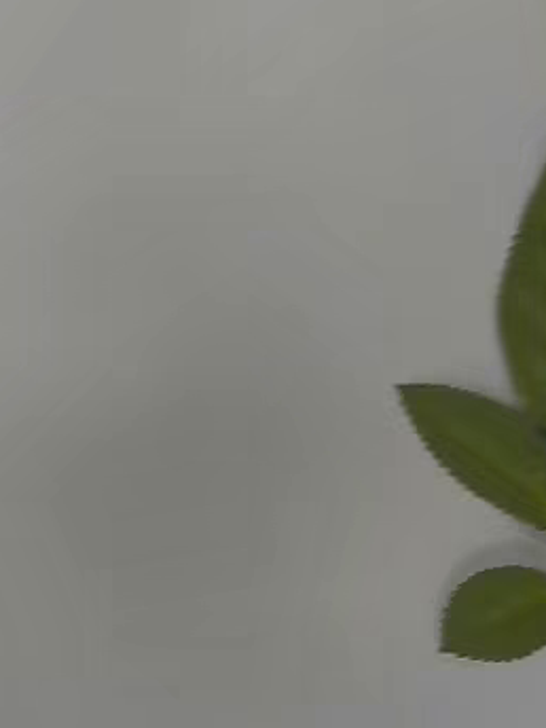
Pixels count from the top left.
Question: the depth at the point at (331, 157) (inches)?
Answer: 10.6 inches.

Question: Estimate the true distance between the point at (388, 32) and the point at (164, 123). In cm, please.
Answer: 8.9 centimeters.

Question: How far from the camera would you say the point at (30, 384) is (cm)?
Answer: 35.0 centimeters.

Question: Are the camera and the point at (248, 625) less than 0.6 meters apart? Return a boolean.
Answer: True

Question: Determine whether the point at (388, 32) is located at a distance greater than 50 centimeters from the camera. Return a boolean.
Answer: False

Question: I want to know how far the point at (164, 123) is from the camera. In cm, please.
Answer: 30.2 centimeters.

